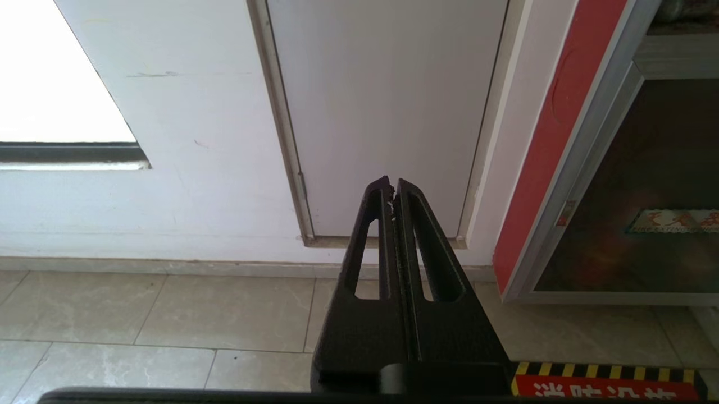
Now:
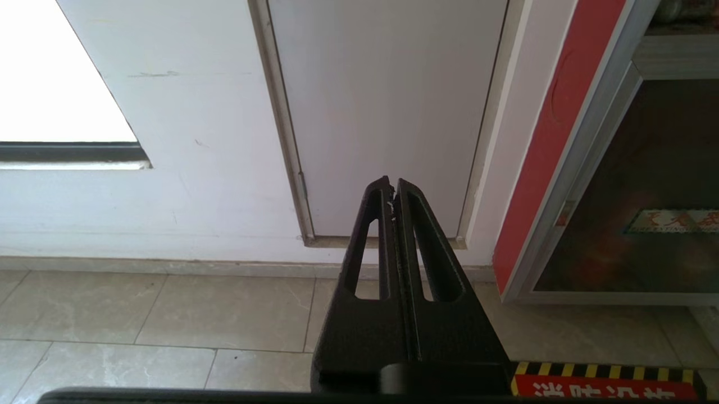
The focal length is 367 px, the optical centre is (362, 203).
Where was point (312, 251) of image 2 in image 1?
[311, 251]
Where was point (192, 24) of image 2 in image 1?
[190, 24]
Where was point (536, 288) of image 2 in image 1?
[536, 288]
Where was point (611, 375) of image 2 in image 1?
[612, 375]
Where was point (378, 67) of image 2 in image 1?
[377, 67]
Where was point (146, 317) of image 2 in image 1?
[146, 317]
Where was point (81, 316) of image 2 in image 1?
[81, 317]
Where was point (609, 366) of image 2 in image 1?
[609, 366]
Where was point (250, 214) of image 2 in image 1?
[250, 214]
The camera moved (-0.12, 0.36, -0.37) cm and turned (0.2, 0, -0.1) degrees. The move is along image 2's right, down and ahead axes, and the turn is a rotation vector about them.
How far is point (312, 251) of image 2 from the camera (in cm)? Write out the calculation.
Same point in image 1: (311, 251)
Lens distortion: small
Corrected for the turn = (311, 251) rotated by (-0.2, 0, 0.1) degrees = (311, 252)
Disparity in x = 311 - 312 = -1 px, too small to triangulate
Depth ≈ 132.2 cm
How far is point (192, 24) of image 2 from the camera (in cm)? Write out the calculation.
Same point in image 1: (190, 24)
Lens distortion: small
Corrected for the turn = (190, 24) rotated by (-0.2, 0, 0.1) degrees = (191, 25)
Disparity in x = 191 - 192 = -1 px, too small to triangulate
Depth ≈ 78.7 cm
